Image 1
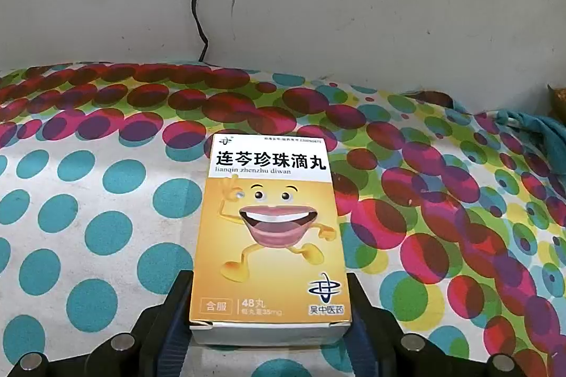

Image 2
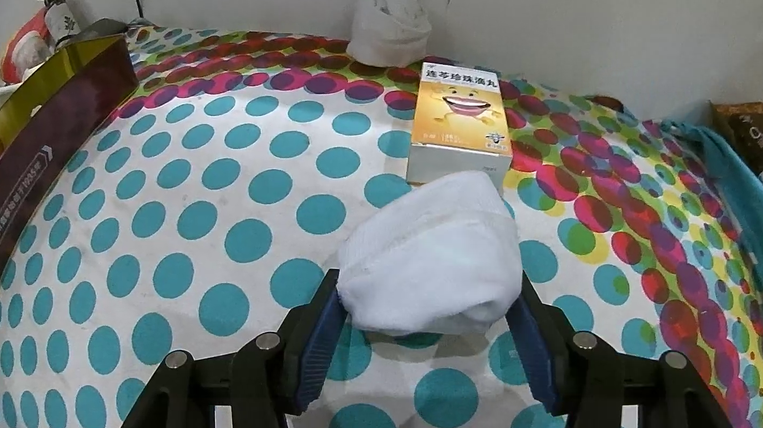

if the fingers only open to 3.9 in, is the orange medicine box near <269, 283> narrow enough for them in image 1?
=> Yes
